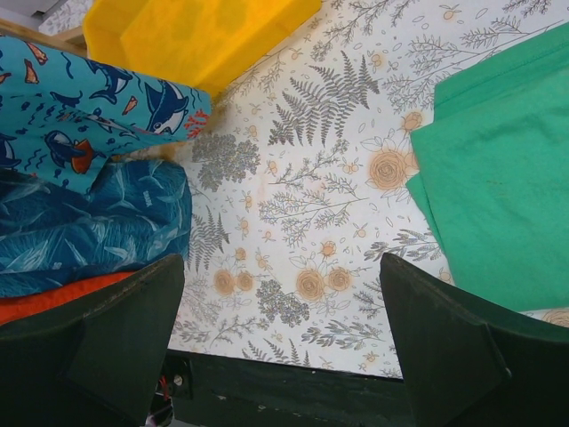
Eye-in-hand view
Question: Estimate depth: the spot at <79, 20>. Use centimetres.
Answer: 69.6 centimetres.

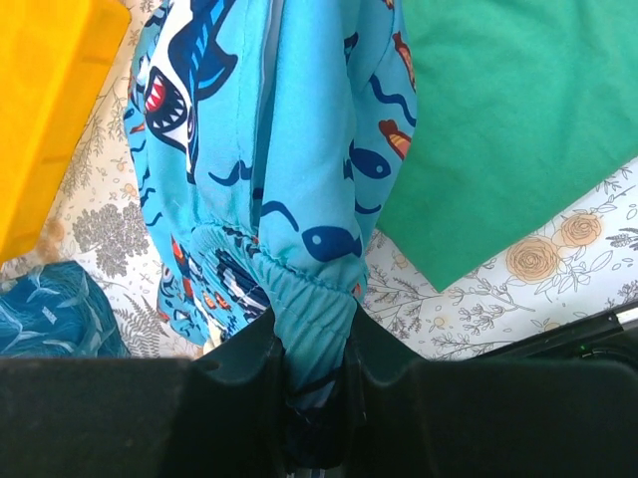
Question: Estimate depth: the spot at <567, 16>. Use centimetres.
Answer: 24.4 centimetres.

